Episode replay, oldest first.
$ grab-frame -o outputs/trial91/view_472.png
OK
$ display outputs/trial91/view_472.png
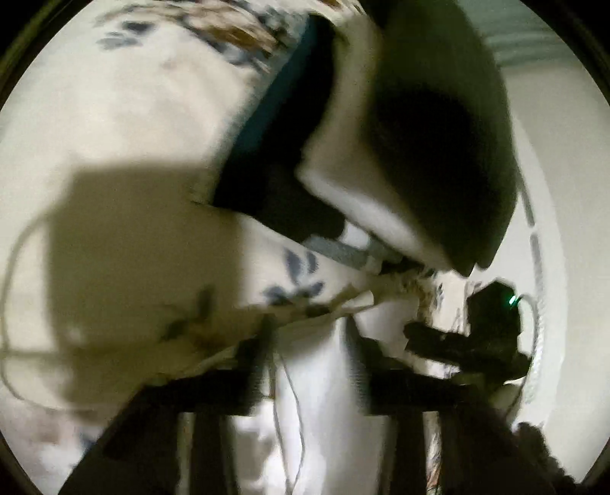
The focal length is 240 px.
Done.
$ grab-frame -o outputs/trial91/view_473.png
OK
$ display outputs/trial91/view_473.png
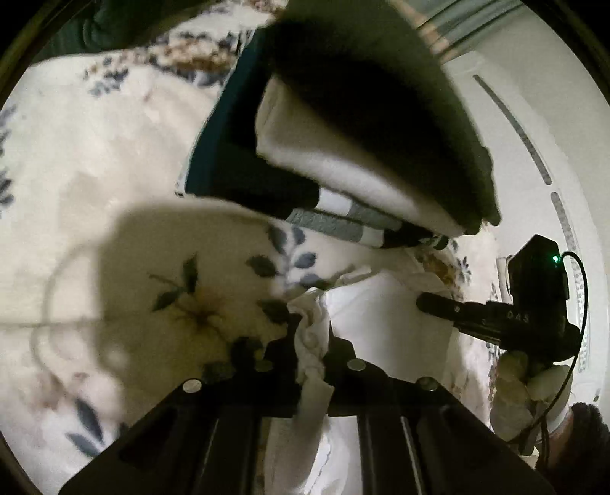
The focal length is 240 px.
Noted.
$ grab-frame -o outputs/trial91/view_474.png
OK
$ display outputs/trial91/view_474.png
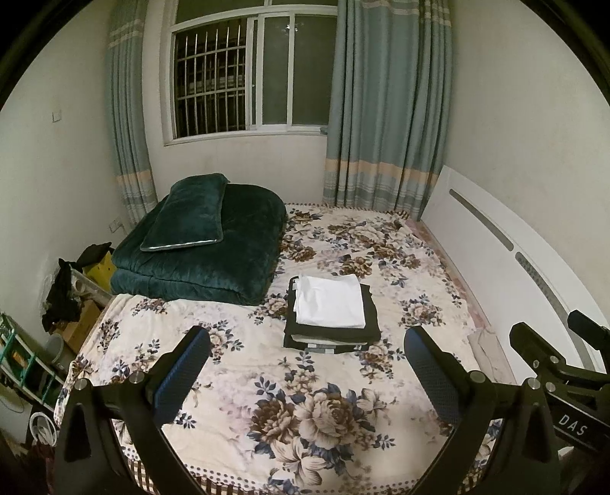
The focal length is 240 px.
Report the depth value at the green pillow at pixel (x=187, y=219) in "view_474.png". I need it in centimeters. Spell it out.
One hundred three centimetres

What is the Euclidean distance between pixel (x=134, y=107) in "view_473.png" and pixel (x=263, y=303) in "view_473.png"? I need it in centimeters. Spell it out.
Twenty-two centimetres

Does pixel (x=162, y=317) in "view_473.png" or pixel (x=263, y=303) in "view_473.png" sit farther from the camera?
Pixel (x=263, y=303) in "view_473.png"

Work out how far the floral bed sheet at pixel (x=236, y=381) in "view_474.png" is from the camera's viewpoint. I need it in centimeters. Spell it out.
Sixty-eight centimetres

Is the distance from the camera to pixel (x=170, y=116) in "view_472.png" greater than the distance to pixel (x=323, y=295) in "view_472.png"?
Nope

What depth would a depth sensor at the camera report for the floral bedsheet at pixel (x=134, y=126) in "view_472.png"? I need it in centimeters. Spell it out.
Nine centimetres

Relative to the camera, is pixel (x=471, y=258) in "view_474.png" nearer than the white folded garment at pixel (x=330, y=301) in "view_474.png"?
Nope

